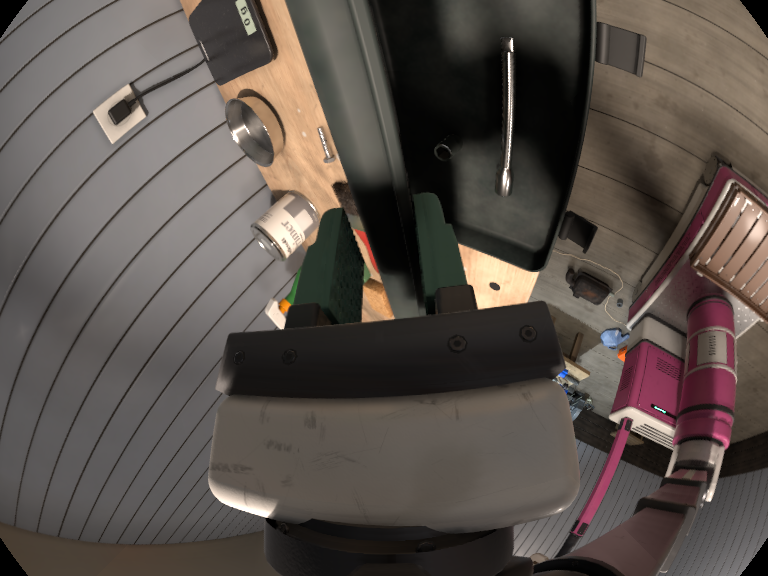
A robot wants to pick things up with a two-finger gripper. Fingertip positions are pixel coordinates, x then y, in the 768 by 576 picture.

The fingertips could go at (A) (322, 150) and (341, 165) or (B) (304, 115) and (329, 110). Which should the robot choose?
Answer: A

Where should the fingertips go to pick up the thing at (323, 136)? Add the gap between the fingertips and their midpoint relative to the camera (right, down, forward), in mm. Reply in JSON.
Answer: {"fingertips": [[317, 149], [342, 151]], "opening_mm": 60, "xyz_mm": [-81, -205, 369]}

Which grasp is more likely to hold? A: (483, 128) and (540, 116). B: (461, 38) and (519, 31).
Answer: A

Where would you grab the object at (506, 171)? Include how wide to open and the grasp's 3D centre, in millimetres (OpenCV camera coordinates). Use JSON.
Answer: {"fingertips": [[492, 117], [528, 124]], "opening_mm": 33, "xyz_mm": [107, -142, 188]}

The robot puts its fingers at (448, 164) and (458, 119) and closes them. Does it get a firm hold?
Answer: Yes

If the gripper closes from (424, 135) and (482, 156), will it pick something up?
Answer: Yes

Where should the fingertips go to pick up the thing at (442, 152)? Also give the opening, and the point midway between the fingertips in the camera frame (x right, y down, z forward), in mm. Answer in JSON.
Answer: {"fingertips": [[439, 129], [466, 158]], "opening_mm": 40, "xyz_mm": [68, -142, 241]}

